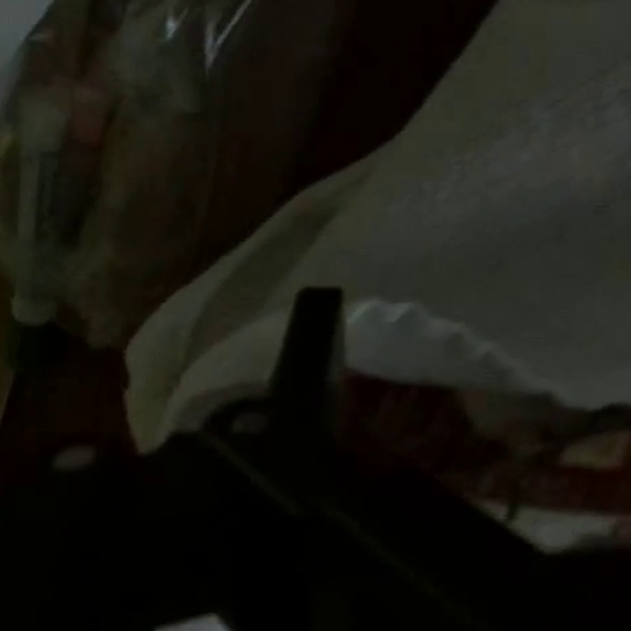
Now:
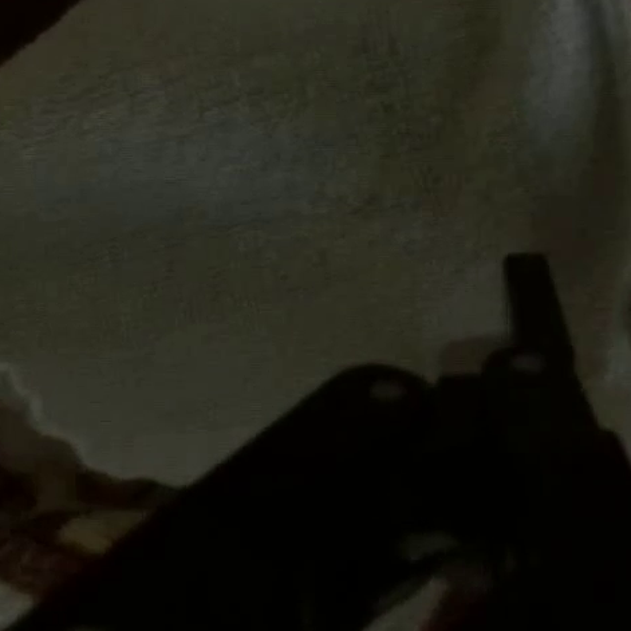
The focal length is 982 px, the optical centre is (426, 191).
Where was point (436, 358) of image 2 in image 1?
out of view
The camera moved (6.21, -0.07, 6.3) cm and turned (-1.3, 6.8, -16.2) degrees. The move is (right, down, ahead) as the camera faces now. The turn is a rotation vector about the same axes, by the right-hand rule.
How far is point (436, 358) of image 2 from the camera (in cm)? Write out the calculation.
Match in image 1: out of view, so can't triangulate
Depth by eye ≈ 20.0 cm
